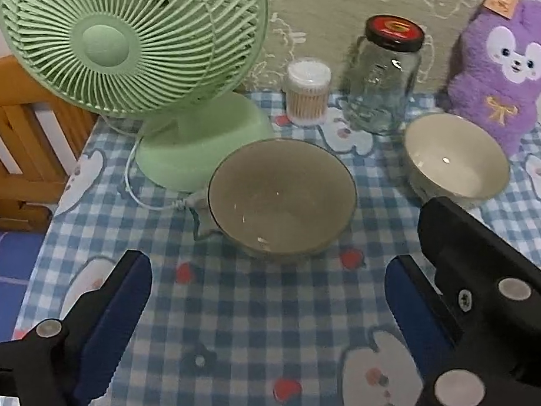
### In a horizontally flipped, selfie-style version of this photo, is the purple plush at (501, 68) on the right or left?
left

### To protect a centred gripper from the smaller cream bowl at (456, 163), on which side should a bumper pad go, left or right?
right

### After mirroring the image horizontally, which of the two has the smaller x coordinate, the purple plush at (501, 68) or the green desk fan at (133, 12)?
the purple plush

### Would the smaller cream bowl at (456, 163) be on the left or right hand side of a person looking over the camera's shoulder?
right

